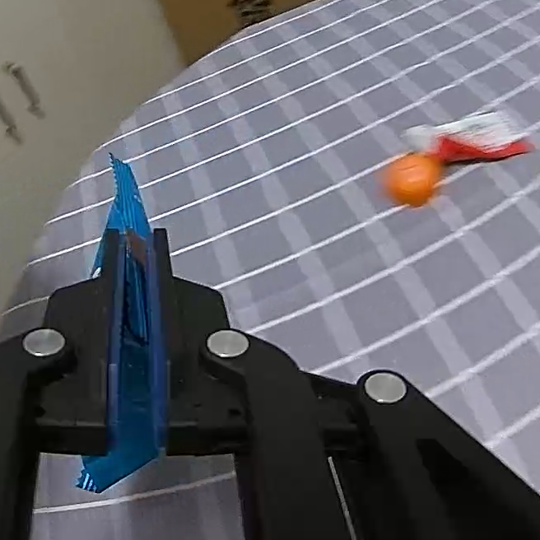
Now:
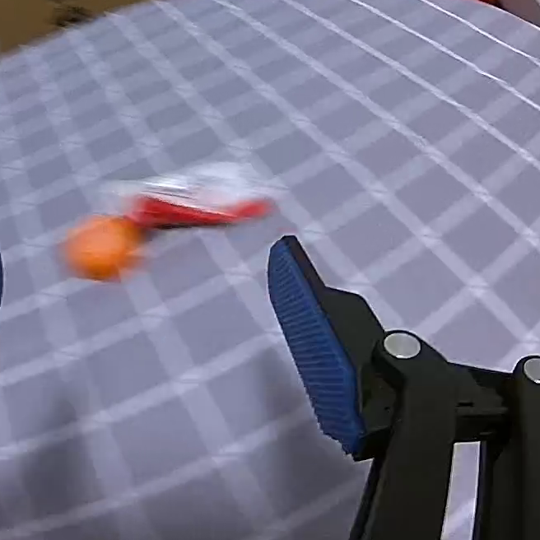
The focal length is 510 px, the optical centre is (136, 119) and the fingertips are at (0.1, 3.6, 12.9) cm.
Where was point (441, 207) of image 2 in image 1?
out of view
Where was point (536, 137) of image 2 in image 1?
out of view
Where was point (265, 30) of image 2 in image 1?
[487, 4]
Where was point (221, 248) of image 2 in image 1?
[502, 178]
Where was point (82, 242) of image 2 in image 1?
[399, 172]
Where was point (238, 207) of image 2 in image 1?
[510, 147]
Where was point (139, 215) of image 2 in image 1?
[445, 152]
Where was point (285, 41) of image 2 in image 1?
[506, 14]
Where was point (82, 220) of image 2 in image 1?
[391, 157]
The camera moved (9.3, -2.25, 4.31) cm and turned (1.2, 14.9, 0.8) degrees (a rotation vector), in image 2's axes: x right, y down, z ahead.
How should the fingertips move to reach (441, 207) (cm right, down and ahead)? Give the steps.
Match in image 1: out of view, so can't triangulate
Depth ~ 19.0 cm
Right of the camera ~ 13.3 cm
Down from the camera ~ 3.9 cm
From the fingertips = (right, down, depth) - fingertips = (13.3, 3.9, 19.0) - (0.1, 3.6, 12.9) = (13.2, 0.3, 6.1) cm
Would closing now pinch that exact spot? no
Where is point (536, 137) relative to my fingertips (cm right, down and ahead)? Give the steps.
Match in image 1: out of view, so can't triangulate
Depth ~ 19.7 cm
Right of the camera ~ 20.1 cm
Down from the camera ~ 0.9 cm
From the fingertips = (right, down, depth) - fingertips = (20.1, 0.9, 19.7) - (0.1, 3.6, 12.9) = (20.0, -2.7, 6.8) cm
Would closing now pinch that exact spot? no
